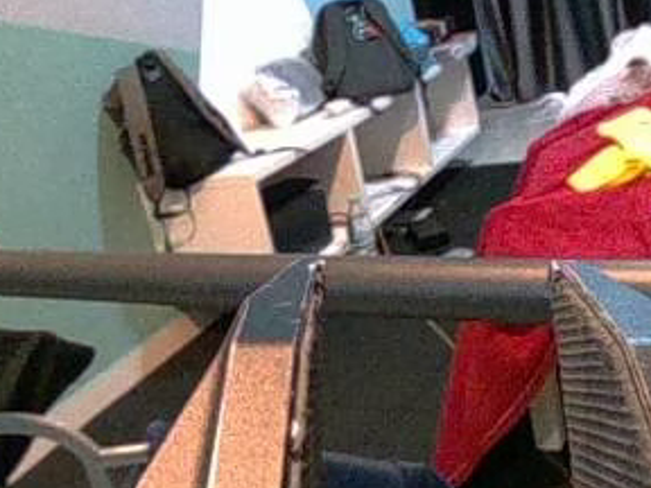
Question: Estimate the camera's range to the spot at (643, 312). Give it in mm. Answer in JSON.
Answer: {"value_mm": 94}

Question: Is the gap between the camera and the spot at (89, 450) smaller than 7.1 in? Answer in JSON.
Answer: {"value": false}

